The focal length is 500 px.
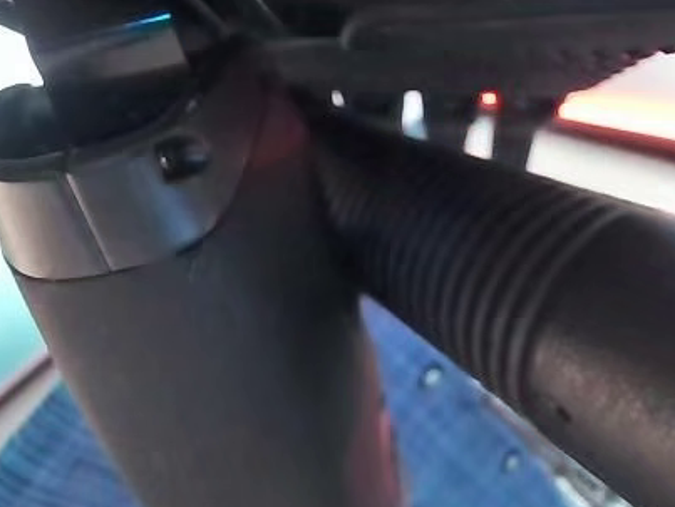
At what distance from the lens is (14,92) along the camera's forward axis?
7.5 centimetres

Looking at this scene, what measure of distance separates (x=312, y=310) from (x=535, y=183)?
0.037m

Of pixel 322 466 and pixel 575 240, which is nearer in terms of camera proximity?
pixel 575 240

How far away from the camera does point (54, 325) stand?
0.242ft

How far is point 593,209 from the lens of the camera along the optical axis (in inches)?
2.37

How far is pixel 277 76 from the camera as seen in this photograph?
0.225ft

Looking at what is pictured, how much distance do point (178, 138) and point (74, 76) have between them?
0.051 ft

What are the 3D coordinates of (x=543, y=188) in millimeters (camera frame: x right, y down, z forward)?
(28, -9, 67)

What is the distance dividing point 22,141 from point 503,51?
2.42 inches

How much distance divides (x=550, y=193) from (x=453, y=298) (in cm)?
1.9

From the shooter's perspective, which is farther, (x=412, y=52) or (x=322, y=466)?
(x=322, y=466)

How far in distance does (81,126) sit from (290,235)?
2.9cm

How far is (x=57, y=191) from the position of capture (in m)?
0.065

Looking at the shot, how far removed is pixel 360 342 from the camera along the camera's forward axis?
0.087 m

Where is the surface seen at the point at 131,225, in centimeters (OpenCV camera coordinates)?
(-2.5, -0.3, 6.5)

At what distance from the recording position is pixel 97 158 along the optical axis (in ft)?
0.206

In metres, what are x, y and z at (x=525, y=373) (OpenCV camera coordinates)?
(0.023, 0.015, 0.060)

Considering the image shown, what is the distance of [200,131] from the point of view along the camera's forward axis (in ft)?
0.209

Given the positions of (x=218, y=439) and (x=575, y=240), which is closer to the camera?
(x=575, y=240)

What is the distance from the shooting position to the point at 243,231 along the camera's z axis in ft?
0.226

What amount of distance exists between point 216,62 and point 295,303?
3.4 cm
